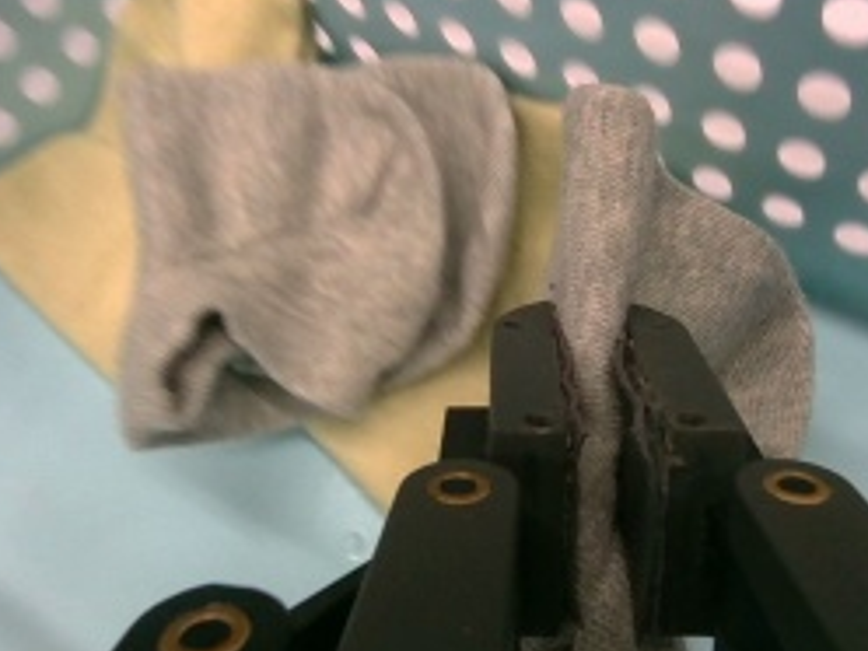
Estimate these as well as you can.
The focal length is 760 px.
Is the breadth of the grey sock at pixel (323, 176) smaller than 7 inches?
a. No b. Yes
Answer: b
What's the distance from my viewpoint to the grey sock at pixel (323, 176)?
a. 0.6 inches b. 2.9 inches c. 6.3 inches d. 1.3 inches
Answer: c
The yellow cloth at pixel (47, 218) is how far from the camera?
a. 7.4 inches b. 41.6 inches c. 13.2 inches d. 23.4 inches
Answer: a
